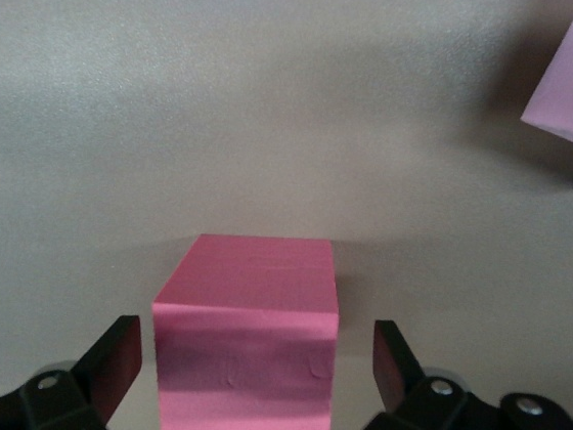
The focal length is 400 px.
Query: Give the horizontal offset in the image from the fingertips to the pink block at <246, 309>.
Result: left: 1 millimetre
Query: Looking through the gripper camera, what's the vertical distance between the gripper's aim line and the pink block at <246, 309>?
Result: up: 28 millimetres
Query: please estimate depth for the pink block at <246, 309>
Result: approximately 124 millimetres
